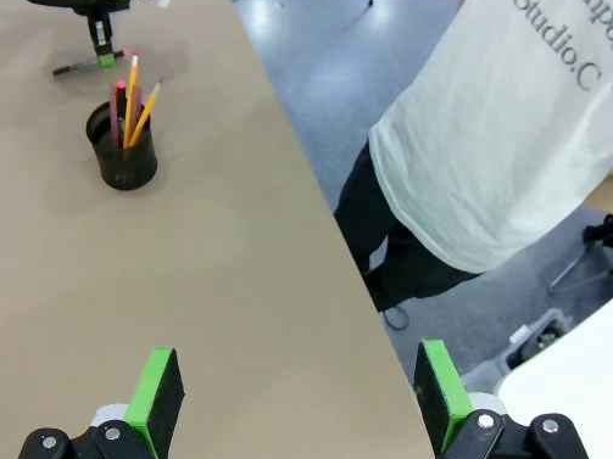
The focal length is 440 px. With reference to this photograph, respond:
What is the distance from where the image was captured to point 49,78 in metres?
0.62

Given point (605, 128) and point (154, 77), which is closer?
point (605, 128)

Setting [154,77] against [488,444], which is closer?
[488,444]

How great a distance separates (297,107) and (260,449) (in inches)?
63.86

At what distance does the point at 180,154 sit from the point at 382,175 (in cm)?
34.7

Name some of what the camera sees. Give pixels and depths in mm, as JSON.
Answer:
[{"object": "holder", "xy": [122, 152], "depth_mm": 499}]

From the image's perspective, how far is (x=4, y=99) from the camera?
58.9 centimetres

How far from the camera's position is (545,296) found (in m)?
1.74

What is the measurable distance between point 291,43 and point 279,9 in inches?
11.14

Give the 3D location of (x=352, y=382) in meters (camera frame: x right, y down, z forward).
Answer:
(0.058, 0.190, 0.523)

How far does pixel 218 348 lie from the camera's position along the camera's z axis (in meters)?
0.51

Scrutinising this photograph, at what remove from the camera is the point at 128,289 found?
51.6 cm

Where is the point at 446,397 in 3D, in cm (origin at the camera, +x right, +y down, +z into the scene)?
(3.6, 4.3, 10.3)

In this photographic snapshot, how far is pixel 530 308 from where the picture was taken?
1699mm

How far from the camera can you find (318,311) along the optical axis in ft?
1.82

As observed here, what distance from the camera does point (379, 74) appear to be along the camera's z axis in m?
2.08

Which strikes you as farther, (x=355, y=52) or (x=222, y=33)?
(x=355, y=52)

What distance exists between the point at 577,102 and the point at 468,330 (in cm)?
134.3
